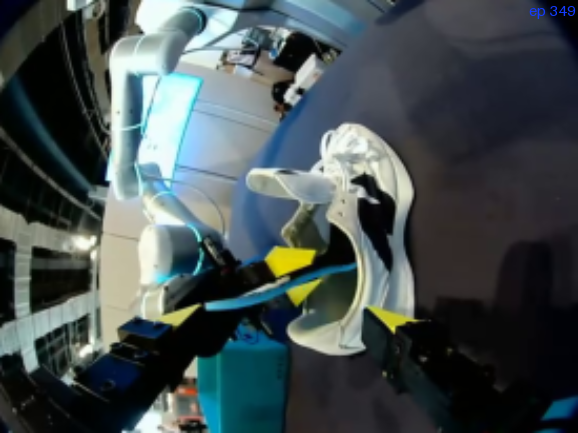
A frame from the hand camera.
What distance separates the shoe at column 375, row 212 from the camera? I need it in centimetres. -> 19.5
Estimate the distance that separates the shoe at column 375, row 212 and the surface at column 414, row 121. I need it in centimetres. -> 14.9
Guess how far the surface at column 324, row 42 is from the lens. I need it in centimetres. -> 68.1
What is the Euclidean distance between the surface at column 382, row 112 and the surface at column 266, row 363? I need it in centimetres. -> 46.8
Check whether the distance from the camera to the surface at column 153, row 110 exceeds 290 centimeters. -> No.
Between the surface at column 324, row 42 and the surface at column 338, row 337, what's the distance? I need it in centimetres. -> 97.1
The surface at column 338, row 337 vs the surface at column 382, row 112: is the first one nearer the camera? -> Yes.
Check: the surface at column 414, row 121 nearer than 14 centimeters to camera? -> No.
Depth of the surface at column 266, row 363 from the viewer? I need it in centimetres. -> 34.2
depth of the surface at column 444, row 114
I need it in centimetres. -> 19.0
